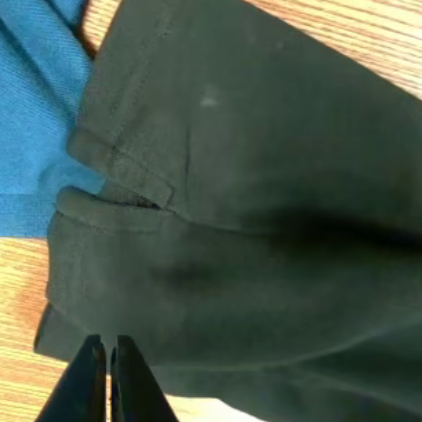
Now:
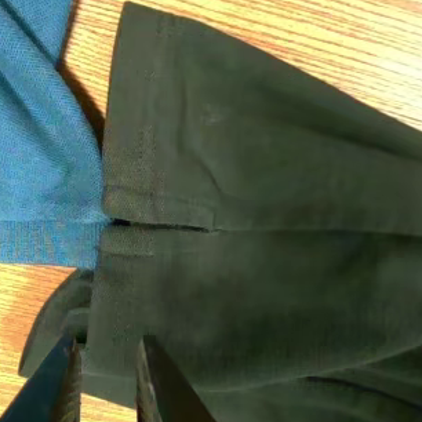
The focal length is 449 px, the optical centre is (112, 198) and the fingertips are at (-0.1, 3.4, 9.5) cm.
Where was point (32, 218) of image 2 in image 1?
[49, 191]
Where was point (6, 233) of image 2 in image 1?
[21, 207]
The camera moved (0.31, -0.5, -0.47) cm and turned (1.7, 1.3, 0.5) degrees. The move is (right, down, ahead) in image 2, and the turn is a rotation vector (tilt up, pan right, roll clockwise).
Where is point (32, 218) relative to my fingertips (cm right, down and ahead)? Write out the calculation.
Match in image 1: (49, 191)
Lens distortion: small
With the camera's turn undone = (49, 191) rotated by (-1.7, -1.3, -0.5) degrees = (39, 205)
Parallax in y = 205 - 218 = -13 px
Pixels from centre = 205 - 198 = 7 px
Depth = (focal length * move down - pixels from centre * move ahead) / parallax = (449 * (-0.5) - 7 * (-0.47)) / (-13) = (-224.5 - (-3.29)) / (-13) = -221.21 / (-13) = 17.0 cm
Right of the camera = (x - centre x) * depth / focal length = (32 - 112) * 17.0 / 449 = -3.0 cm
Down from the camera = (y - centre y) * depth / focal length = (218 - 198) * 17.0 / 449 = 0.8 cm
From the fingertips = (right, down, depth) - fingertips = (-3.0, 0.8, 17.0) - (-0.1, 3.4, 9.5) = (-2.9, -2.6, 7.5) cm
Between the fingers? no
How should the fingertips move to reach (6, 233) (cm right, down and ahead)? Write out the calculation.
Match in image 1: (21, 207)
Lens distortion: small
With the camera's turn undone = (21, 207) rotated by (-1.7, -1.3, -0.5) degrees = (10, 221)
Parallax in y = 221 - 233 = -12 px
Pixels from centre = 221 - 198 = 23 px
Depth = (focal length * move down - pixels from centre * move ahead) / parallax = (449 * (-0.5) - 23 * (-0.47)) / (-12) = (-224.5 - (-10.81)) / (-12) = -213.69 / (-12) = 17.8 cm
Right of the camera = (x - centre x) * depth / focal length = (6 - 112) * 17.8 / 449 = -4.2 cm
Down from the camera = (y - centre y) * depth / focal length = (233 - 198) * 17.8 / 449 = 1.4 cm
From the fingertips = (right, down, depth) - fingertips = (-4.2, 1.4, 17.8) - (-0.1, 3.4, 9.5) = (-4.1, -2.0, 8.3) cm
Between the fingers? no
